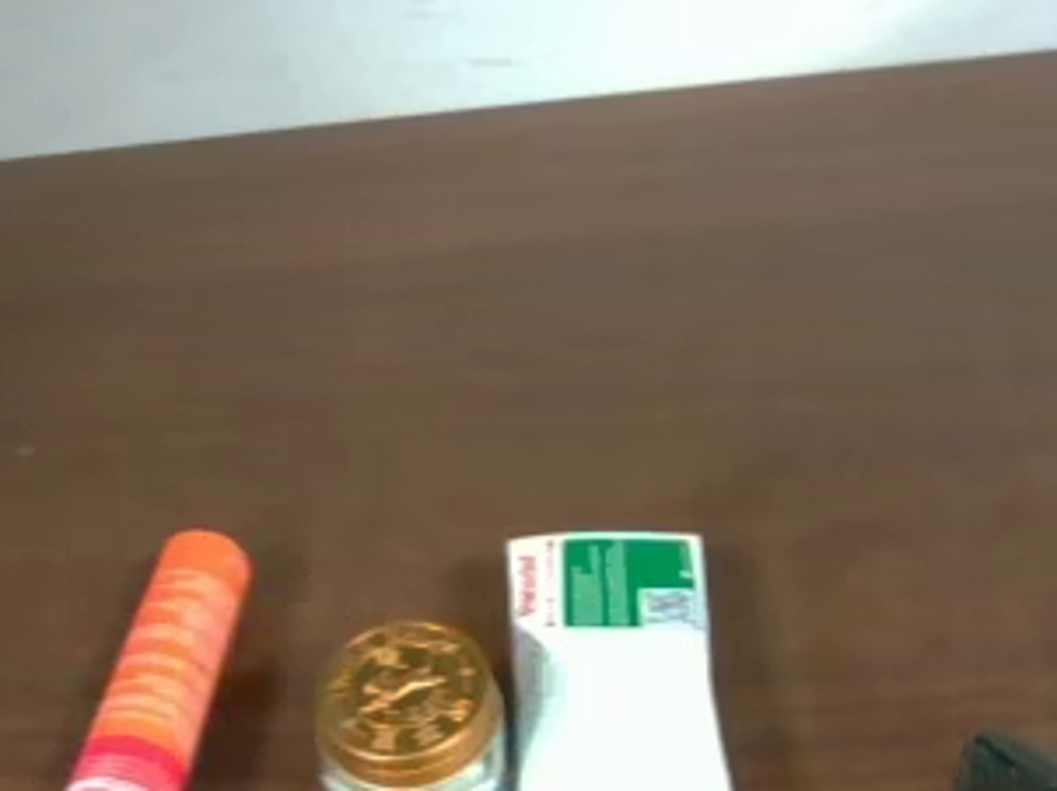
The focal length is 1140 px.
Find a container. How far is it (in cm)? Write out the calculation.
Position in the image: (411, 719)
Edges: (323, 762), (504, 748)
Size in pixels = √((504 - 323)² + (762 - 748)²) = 182 px
True size ≈ 3.9 cm
Distance from the camera = focal length × true size / size in pixels = 1140 × 3.9 / 182 = 24.4 cm
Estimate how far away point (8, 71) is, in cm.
62.9
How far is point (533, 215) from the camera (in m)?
0.514
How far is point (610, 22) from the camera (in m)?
0.579
